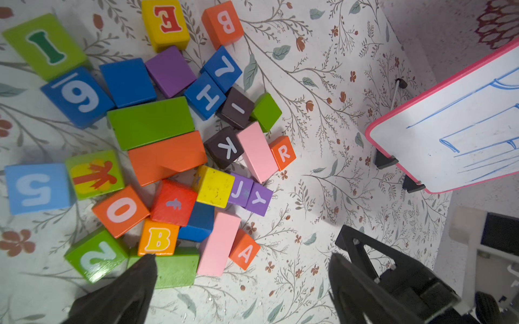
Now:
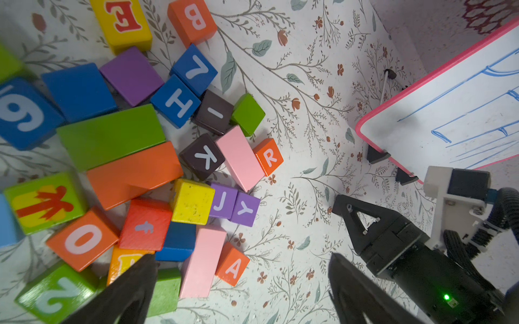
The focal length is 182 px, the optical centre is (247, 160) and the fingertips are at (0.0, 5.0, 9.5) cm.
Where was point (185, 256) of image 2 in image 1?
[204, 236]
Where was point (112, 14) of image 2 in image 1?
[159, 17]
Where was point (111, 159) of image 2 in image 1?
[148, 142]
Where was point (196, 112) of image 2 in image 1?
[222, 107]
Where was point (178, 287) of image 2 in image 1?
[196, 264]
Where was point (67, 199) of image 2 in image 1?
[112, 173]
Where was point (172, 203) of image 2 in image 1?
[196, 187]
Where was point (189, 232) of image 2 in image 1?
[209, 214]
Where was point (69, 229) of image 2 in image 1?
[110, 200]
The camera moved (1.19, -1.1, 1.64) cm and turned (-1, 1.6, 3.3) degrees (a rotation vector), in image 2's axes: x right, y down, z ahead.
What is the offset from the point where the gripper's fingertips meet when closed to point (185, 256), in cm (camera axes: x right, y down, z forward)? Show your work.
Same point in image 1: (204, 236)
Lens distortion: small
With the camera's turn undone = (204, 236) rotated by (1, -1.6, -3.3) degrees = (203, 235)
Parallax in y = 235 − 256 = -21 px
Pixels from centre = 235 − 160 = 75 px
Depth = (focal length × move down − pixels from centre × move ahead) ÷ parallax = (182 × (-1.1) − 75 × 1.64) ÷ (-21) = (-200.2 − 123) ÷ (-21) = -323.2 ÷ (-21) = 15.4 cm
Right of the camera ≈ -5.2 cm
Down from the camera ≈ 7.6 cm
Offset = (right, down, depth) − fingertips = (-5.2, 7.6, 15.4) − (0.0, 5.0, 9.5) = (-5.2, 2.6, 5.9) cm
Would closing now pinch that exact spot? no
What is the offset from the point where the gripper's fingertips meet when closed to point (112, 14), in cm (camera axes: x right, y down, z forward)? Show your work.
Same point in image 1: (159, 17)
Lens distortion: small
With the camera's turn undone = (159, 17) rotated by (1, -1.6, -3.3) degrees = (143, 15)
Parallax in x = 143 − 112 = 31 px
Pixels from centre = 143 − 247 = -104 px
Depth = (focal length × move right − pixels from centre × move ahead) ÷ parallax = (182 × 1.19 − (-104) × 1.64) ÷ 31 = (216.58 − (-170.56)) ÷ 31 = 387.14 ÷ 31 = 12.5 cm
Right of the camera ≈ -9.2 cm
Down from the camera ≈ -9.5 cm
Offset = (right, down, depth) − fingertips = (-9.2, -9.5, 12.5) − (0.0, 5.0, 9.5) = (-9.2, -14.5, 3.0) cm
Would closing now pinch that exact spot? no
